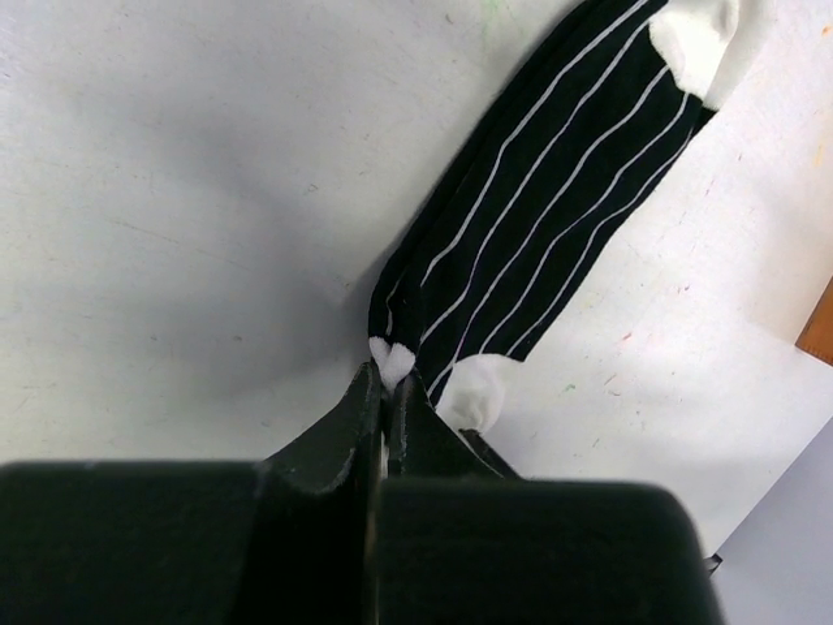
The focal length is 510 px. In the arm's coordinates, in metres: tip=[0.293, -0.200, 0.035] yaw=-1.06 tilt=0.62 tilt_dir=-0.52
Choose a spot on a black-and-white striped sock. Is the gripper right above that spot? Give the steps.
Black-and-white striped sock: at (547, 195)
Spot straight below the gripper: (368, 346)
Offset right in the image ~ 0.068 m
Offset up in the image ~ 0.037 m
Image right, in the arm's axes = (cos(yaw), sin(yaw)) = (cos(-1.06), sin(-1.06)) = (0.489, -0.872)
Image up, in the arm's axes = (-sin(yaw), cos(yaw)) = (0.872, 0.489)
Move = offset right * image right + offset up * image up = 0.068 * (0.489, -0.872) + 0.037 * (0.872, 0.489) = (0.066, -0.041) m
New position = tip + move = (0.293, -0.200) + (0.066, -0.041) = (0.359, -0.241) m
Distance to move = sqrt(0.066**2 + (-0.041)**2) = 0.078 m
Lined up (within 0.02 m)? 0.078 >= 0.02, so no
